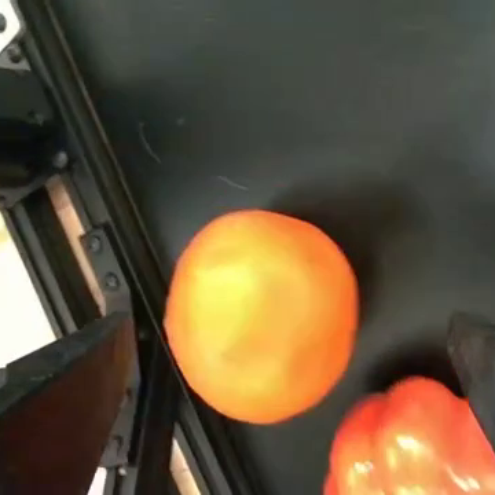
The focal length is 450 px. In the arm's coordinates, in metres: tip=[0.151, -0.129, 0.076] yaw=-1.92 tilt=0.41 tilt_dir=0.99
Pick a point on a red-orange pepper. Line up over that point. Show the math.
Red-orange pepper: at (406, 440)
Spot straight below the gripper: (331, 282)
Gap right in the image ~ 0.028 m
Gap up in the image ~ -0.047 m
Image right, in the arm's axes = (cos(yaw), sin(yaw)) = (cos(-1.92), sin(-1.92)) = (-0.342, -0.940)
Image up, in the arm's axes = (-sin(yaw), cos(yaw)) = (0.940, -0.342)
Move = gap right * image right + gap up * image up = 0.028 * (-0.342, -0.940) + (-0.047) * (0.940, -0.342) = (-0.054, -0.010) m
New position = tip + move = (0.151, -0.129) + (-0.054, -0.010) = (0.097, -0.139) m
Distance to move = sqrt((-0.054)**2 + (-0.010)**2) = 0.055 m
Lined up before the move (within 0.02 m)? 0.055 >= 0.02, so no
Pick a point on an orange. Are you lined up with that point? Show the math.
Orange: at (263, 330)
Spot straight below the gripper: (331, 282)
Gap right in the image ~ -0.016 m
Gap up in the image ~ -0.013 m
Image right, in the arm's axes = (cos(yaw), sin(yaw)) = (cos(-1.92), sin(-1.92)) = (-0.342, -0.940)
Image up, in the arm's axes = (-sin(yaw), cos(yaw)) = (0.940, -0.342)
Move = gap right * image right + gap up * image up = -0.016 * (-0.342, -0.940) + (-0.013) * (0.940, -0.342) = (-0.007, 0.019) m
New position = tip + move = (0.151, -0.129) + (-0.007, 0.019) = (0.144, -0.110) m
Distance to move = sqrt((-0.007)**2 + 0.019**2) = 0.02025 m
Lined up (within 0.02 m)? 0.02025 >= 0.02, so no
